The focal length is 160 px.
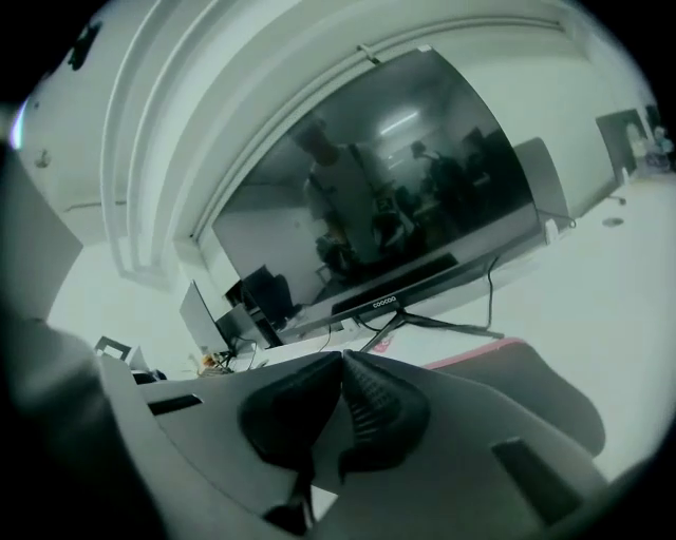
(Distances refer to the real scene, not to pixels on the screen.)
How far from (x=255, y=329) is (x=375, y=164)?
755mm

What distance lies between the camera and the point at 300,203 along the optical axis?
0.266 m

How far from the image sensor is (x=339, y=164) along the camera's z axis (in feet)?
0.737

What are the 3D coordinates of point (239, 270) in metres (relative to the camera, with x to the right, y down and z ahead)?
(-0.260, -0.004, 0.374)

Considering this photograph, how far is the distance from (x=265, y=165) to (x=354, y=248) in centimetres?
23.8

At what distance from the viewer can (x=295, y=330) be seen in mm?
379

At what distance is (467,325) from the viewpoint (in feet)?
0.741

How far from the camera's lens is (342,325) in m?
0.473

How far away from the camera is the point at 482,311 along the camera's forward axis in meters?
0.243

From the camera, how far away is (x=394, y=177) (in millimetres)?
209

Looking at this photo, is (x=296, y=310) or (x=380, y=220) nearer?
(x=380, y=220)

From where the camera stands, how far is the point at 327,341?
49.2 centimetres

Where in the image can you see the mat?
[533, 371]

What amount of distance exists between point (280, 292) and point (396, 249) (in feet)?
0.863

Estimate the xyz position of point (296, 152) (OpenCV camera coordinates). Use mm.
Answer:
(-77, -209, 237)

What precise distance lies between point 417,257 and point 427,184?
112mm

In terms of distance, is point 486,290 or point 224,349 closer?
point 486,290

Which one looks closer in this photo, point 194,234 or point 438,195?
point 438,195
